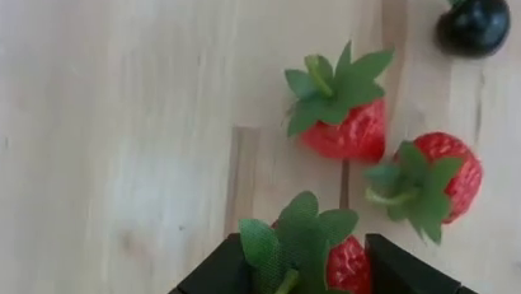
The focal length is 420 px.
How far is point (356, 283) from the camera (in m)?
0.10
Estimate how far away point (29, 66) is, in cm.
15.2
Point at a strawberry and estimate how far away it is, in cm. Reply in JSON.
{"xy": [338, 108], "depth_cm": 13.4}
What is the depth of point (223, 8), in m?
0.16
